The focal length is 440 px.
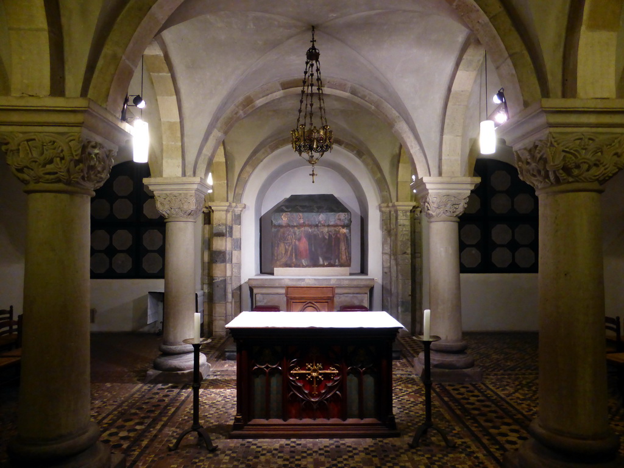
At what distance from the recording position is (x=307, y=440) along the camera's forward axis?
4.08 meters

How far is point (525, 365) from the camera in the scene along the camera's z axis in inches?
273

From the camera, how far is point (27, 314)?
2.91 m

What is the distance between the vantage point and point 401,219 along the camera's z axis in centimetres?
988

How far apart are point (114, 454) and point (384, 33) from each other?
5.22 metres

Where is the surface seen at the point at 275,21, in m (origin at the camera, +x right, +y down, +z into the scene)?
(-0.44, -2.56, 5.27)

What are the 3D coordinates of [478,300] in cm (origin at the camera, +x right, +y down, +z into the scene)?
(389, 154, 1020)

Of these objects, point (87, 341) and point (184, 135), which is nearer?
point (87, 341)

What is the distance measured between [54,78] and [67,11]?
1.61 feet

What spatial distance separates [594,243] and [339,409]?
2668 mm

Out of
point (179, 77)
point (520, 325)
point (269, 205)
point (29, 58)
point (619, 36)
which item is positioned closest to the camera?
point (29, 58)

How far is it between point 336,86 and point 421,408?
15.8 feet

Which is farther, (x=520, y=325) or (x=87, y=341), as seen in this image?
(x=520, y=325)

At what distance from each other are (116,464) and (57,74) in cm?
278

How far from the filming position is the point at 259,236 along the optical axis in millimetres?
11633

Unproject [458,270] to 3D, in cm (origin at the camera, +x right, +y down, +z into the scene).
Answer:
(207, 51, 618)

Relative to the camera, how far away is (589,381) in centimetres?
296

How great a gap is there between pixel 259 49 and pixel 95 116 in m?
3.33

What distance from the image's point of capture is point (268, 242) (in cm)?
1171

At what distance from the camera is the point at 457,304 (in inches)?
243

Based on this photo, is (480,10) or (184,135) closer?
(480,10)

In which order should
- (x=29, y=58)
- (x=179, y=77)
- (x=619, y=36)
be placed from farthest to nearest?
(x=179, y=77) → (x=619, y=36) → (x=29, y=58)

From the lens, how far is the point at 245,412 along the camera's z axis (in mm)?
4195
